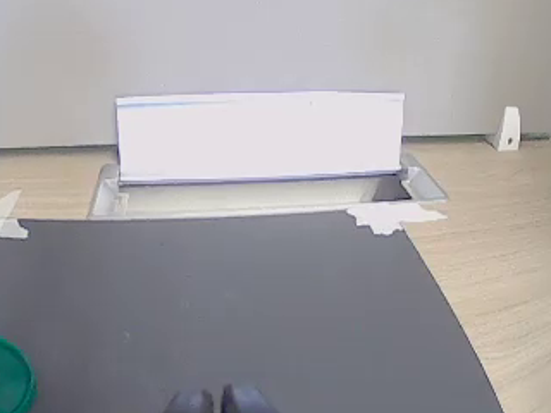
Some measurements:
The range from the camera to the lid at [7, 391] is 22.8 cm.
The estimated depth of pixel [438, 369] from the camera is 27.5 cm.
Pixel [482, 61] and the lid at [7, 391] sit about 58.9 cm from each other.
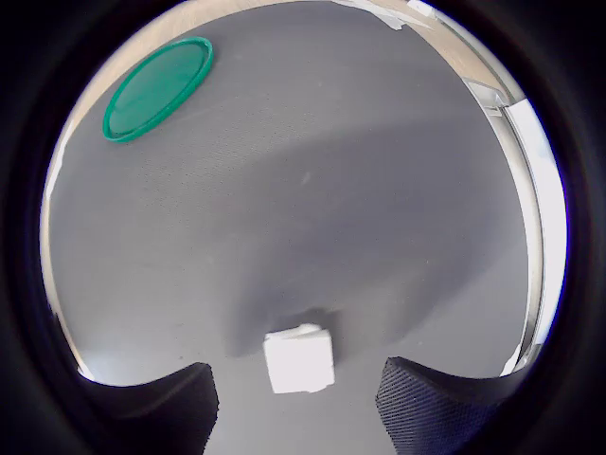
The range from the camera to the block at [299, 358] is 8.9 cm.
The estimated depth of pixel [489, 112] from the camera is 11.8 cm.
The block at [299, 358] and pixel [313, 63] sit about 13.5 cm from each other.
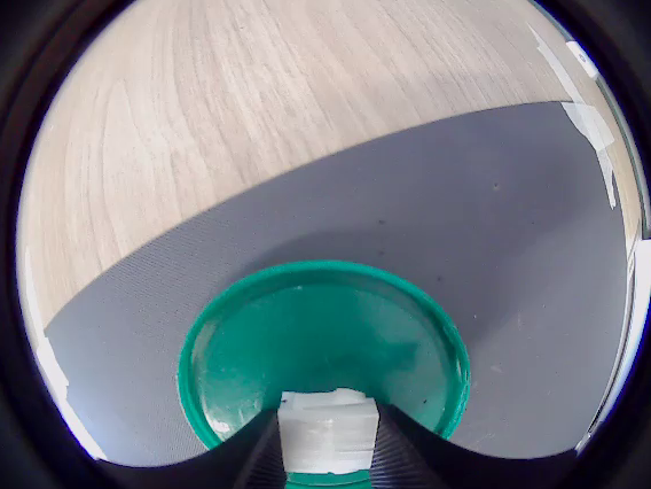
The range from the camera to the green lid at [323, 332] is 8.1 cm.
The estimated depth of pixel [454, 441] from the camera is 8.5 cm.
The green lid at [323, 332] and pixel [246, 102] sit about 6.8 cm from each other.
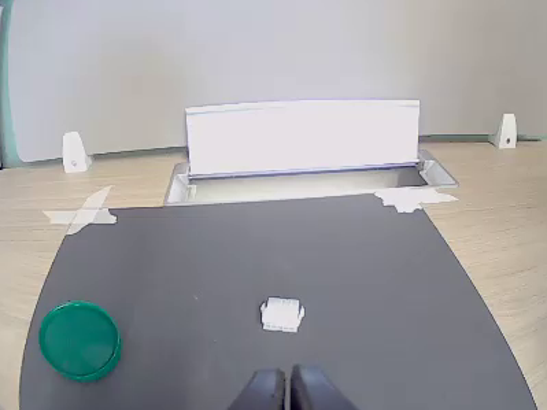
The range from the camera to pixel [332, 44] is 45.3 cm.
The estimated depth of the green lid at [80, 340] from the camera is 23.6 cm.
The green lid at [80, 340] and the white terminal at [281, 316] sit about 16.6 cm from each other.
